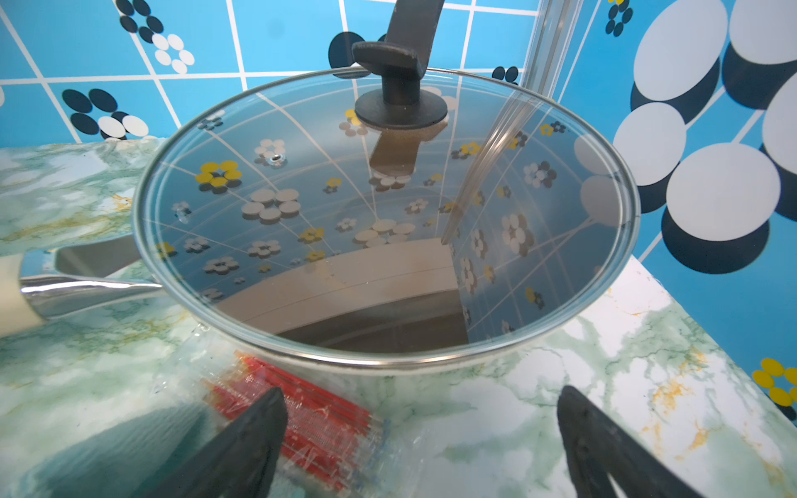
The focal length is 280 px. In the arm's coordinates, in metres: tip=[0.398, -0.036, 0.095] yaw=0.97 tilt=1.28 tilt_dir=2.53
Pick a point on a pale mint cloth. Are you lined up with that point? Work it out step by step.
Pale mint cloth: pixel (108, 453)
Spot straight below the gripper: (408, 462)
Offset right in the picture ≈ -0.157 m
Offset up in the picture ≈ -0.001 m
Picture right, in the arm's axes = (cos(yaw), sin(yaw)) = (cos(0.97), sin(0.97)) = (0.565, 0.825)
Picture up, in the arm's axes = (-sin(yaw), cos(yaw)) = (-0.825, 0.565)
Move = offset right × picture right + offset up × picture up = -0.157 × (0.565, 0.825) + (-0.001) × (-0.825, 0.565) = (-0.088, -0.130) m
Goal = tip + move = (0.398, -0.036) + (-0.088, -0.130) = (0.310, -0.166) m
Length of the move = √((-0.088)² + (-0.130)²) = 0.157 m
Lined up (within 0.02 m)? 0.157 ≥ 0.02, so no
